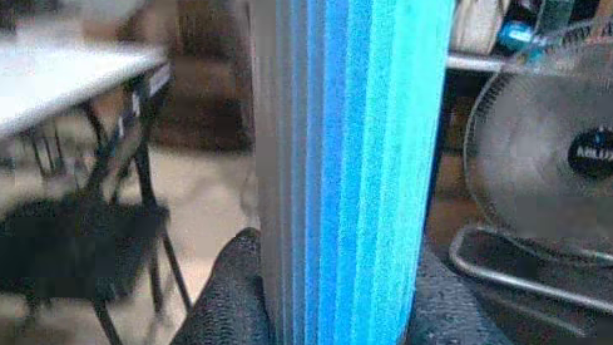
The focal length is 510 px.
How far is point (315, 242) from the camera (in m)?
0.06
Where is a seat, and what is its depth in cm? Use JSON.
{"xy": [93, 261], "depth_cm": 95.1}
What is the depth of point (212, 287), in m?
0.08
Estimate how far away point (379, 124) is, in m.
0.06
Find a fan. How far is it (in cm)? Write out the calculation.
Location: (572, 134)
Opposite edges: (555, 297), (593, 23)
Span in the image = √((593 - 555)² + (297 - 23)²) = 277 px
Real span ≈ 50.0 cm
Distance from the camera = focal length · real span / span in the image = 510 · 50.0 / 277 = 92.1 cm
